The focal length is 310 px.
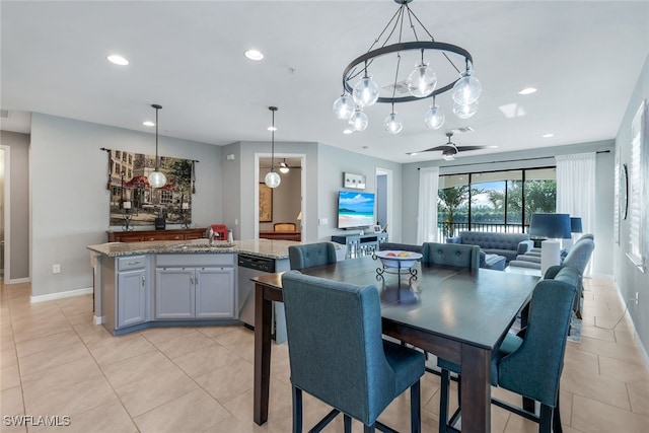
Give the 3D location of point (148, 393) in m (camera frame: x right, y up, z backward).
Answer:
(-1.25, -1.27, -2.21)

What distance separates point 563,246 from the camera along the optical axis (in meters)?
5.79

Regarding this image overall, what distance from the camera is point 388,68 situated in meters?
2.87

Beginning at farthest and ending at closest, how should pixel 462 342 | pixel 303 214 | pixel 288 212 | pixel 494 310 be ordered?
pixel 288 212
pixel 303 214
pixel 494 310
pixel 462 342

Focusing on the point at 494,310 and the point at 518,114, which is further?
the point at 518,114

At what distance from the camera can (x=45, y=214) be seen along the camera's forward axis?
4395mm

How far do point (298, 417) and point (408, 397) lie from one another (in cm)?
96

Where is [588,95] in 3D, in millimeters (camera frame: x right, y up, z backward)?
(3067, 1401, -3594)

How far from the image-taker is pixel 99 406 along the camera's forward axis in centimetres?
207

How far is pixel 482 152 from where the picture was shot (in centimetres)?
714

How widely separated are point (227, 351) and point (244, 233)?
3.28m

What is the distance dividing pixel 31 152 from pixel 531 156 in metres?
8.92

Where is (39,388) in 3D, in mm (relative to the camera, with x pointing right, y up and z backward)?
(-2082, -1257, -2258)

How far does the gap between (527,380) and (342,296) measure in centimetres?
96

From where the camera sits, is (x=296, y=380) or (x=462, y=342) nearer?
(x=462, y=342)

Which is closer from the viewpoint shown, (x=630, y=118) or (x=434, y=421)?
(x=434, y=421)

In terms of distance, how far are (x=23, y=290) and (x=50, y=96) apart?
320 centimetres

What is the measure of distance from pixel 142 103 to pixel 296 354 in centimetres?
390

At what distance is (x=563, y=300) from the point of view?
1.32 m

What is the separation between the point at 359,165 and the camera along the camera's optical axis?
283 inches

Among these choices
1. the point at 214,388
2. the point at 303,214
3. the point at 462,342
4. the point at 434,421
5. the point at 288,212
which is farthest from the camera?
the point at 288,212

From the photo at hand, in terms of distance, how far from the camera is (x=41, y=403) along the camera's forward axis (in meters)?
2.09

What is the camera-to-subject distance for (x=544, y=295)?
1360 mm
